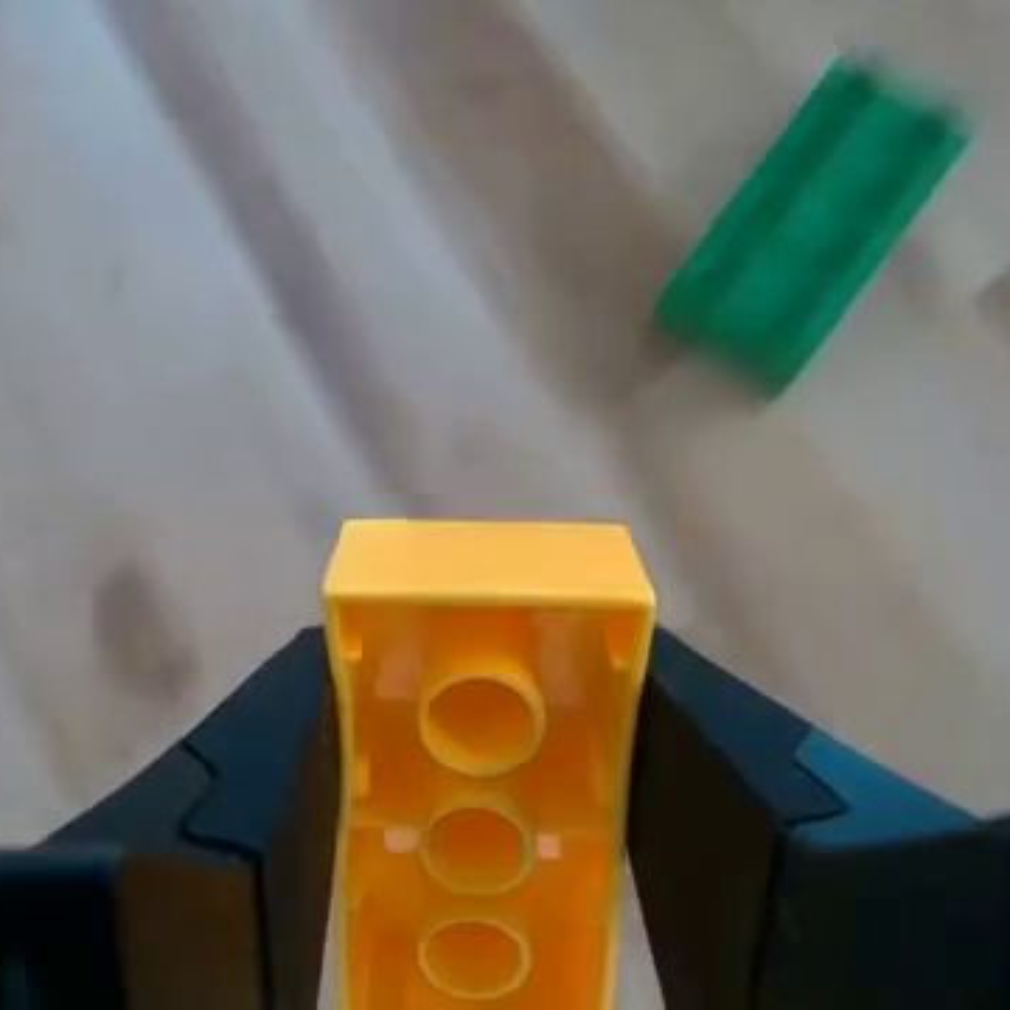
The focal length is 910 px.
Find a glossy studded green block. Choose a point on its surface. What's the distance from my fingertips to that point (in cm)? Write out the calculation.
Where the fingertips would meet: at (464, 663), depth ≈ 10.9 cm
Glossy studded green block: at (795, 248), depth ≈ 18.0 cm
Ahead = object depth - fingertip depth = 18.0 - 10.9 = 7.1 cm
Right of the fingertips ≈ 7.3 cm
Down from the fingertips ≈ -7.1 cm
Straight-line distance = sqrt(ahead^2 + right^2 + down^2) = sqrt(7.1^2 + 7.3^2 + (-7.1)^2) = 12.4 cm
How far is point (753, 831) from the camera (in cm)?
6.4
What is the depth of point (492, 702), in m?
0.092
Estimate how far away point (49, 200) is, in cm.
22.7
